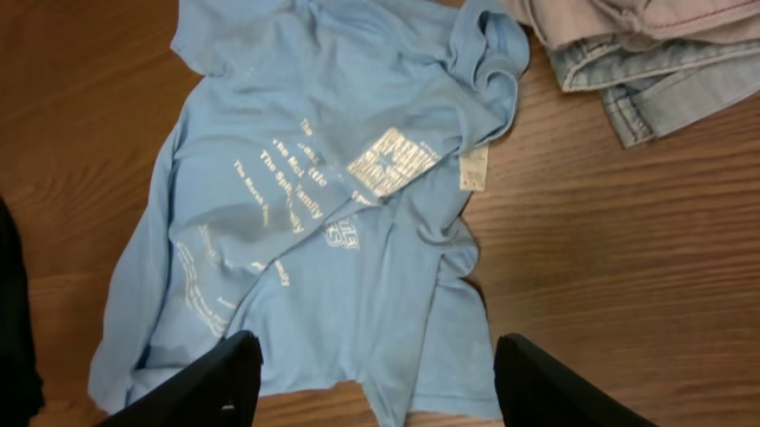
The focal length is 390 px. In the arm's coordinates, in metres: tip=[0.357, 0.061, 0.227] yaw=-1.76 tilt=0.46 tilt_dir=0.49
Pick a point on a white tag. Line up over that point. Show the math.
White tag: pixel (473, 159)
Spot straight below the gripper: (463, 234)
Gap right in the picture ≈ 0.006 m
Gap up in the picture ≈ 0.061 m
Picture right, in the arm's axes = (cos(yaw), sin(yaw)) = (cos(-1.76), sin(-1.76)) = (-0.188, -0.982)
Picture up, in the arm's axes = (-sin(yaw), cos(yaw)) = (0.982, -0.188)
Move = gap right × picture right + gap up × picture up = 0.006 × (-0.188, -0.982) + 0.061 × (0.982, -0.188) = (0.059, -0.017) m
Goal = tip + move = (0.357, 0.061) + (0.059, -0.017) = (0.416, 0.044) m
Length of the move = √(0.059² + (-0.017)²) = 0.061 m
Already lined up (within 0.02 m)? 0.061 ≥ 0.02, so no
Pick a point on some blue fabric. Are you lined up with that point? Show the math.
Blue fabric: pixel (302, 244)
Spot straight below the gripper: (463, 234)
Gap right in the picture ≈ -0.152 m
Gap up in the picture ≈ -0.018 m
Picture right, in the arm's axes = (cos(yaw), sin(yaw)) = (cos(-1.76), sin(-1.76)) = (-0.188, -0.982)
Picture up, in the arm's axes = (-sin(yaw), cos(yaw)) = (0.982, -0.188)
Move = gap right × picture right + gap up × picture up = -0.152 × (-0.188, -0.982) + (-0.018) × (0.982, -0.188) = (0.011, 0.153) m
Goal = tip + move = (0.357, 0.061) + (0.011, 0.153) = (0.368, 0.214) m
Length of the move = √(0.011² + 0.153²) = 0.153 m
Lined up (within 0.02 m)? 0.153 ≥ 0.02, so no
